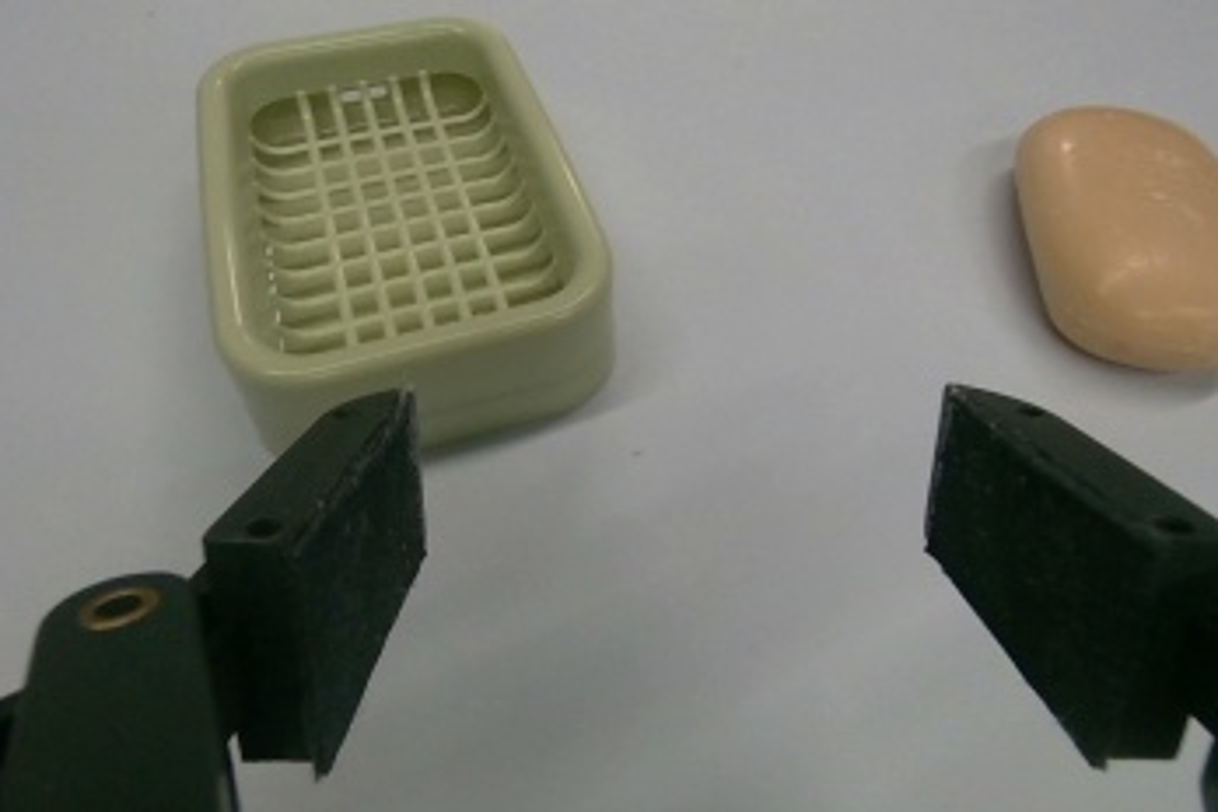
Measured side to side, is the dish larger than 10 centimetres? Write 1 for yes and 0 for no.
0

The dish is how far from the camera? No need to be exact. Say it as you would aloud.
nineteen centimetres

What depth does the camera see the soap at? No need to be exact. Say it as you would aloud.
nineteen centimetres

